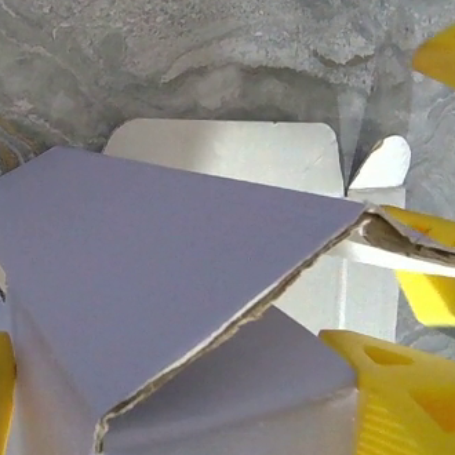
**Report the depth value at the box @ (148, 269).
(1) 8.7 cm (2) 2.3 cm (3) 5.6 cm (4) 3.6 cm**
1

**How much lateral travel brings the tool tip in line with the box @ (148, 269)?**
0.2 cm left

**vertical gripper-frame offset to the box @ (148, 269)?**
1.8 cm up

